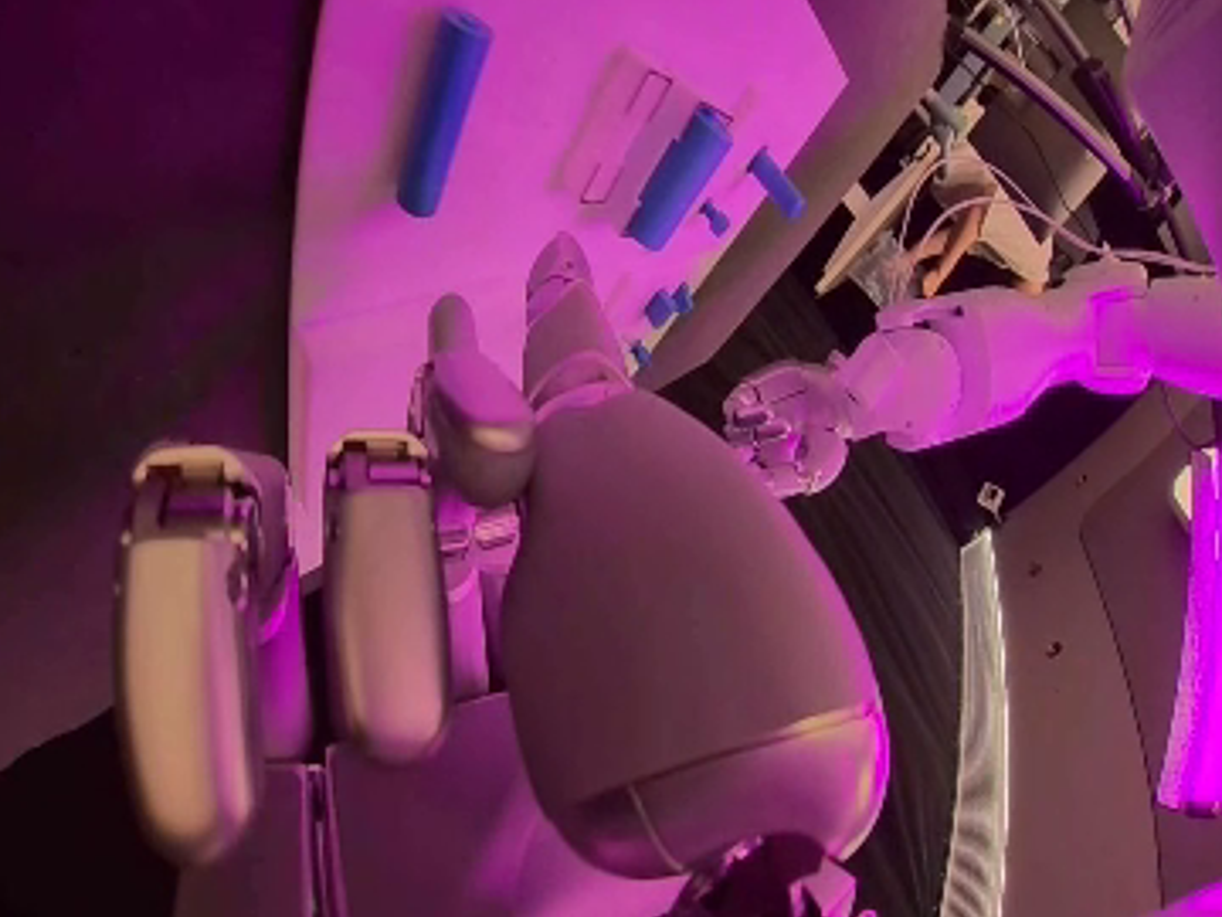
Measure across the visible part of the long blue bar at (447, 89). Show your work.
Actual size: about 5.0 cm
Endpoints: (411, 215), (469, 16)
Size in the image = sqrt((469 - 411)^2 + (215 - 16)^2) = 207 px
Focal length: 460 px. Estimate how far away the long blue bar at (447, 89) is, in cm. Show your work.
Distance from the camera = focal length * actual size / size in the image = 460 * 5.0 / 207 = 11.1 cm
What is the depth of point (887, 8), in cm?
24.5
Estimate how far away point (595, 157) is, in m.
0.176
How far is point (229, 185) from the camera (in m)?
0.098
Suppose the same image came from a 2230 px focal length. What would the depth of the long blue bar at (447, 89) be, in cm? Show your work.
Distance from the camera = focal length * actual size / size in the image = 2230 * 5.0 / 207 = 53.9 cm
